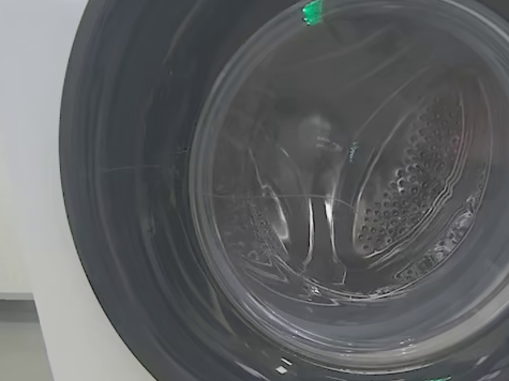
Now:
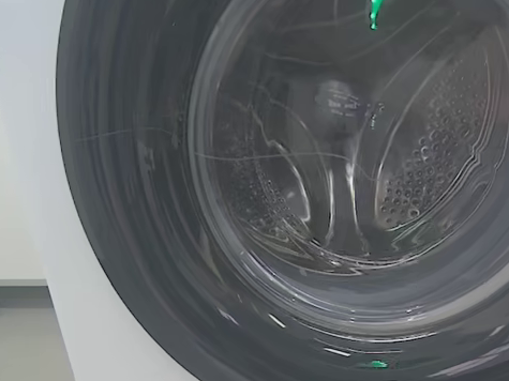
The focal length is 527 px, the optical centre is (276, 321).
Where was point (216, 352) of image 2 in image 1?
[207, 380]
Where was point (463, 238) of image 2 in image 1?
[446, 273]
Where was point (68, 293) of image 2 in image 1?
[54, 314]
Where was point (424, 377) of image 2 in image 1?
out of view
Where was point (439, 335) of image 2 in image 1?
[423, 366]
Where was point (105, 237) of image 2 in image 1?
[101, 265]
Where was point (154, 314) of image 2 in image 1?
[147, 342]
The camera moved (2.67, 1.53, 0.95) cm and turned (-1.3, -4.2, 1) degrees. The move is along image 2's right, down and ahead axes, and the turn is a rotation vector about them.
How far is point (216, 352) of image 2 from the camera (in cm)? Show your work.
In image 1: (207, 380)
Lens distortion: small
Corrected for the turn = (207, 380) rotated by (1.3, 4.2, -1) degrees = (247, 368)
Shift in x = 247 - 216 = 31 px
Pixels from centre = 247 - 276 = -29 px
Depth = (focal length × move right - pixels from centre × move ahead) / shift = (527 × 2.67 - (-29) × 0.95) / 31 = (1407.09 - (-27.55)) / 31 = 1434.64 / 31 = 46.3 cm
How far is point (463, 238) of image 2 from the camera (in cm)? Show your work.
In image 1: (446, 273)
Lens distortion: small
Corrected for the turn = (446, 273) rotated by (1.3, 4.2, -1) degrees = (489, 256)
Shift in x = 489 - 463 = 26 px
Pixels from centre = 489 - 276 = 213 px
Depth = (focal length × move right - pixels from centre × move ahead) / shift = (527 × 2.67 - 213 × 0.95) / 26 = (1407.09 - 202.35) / 26 = 1204.74 / 26 = 46.3 cm
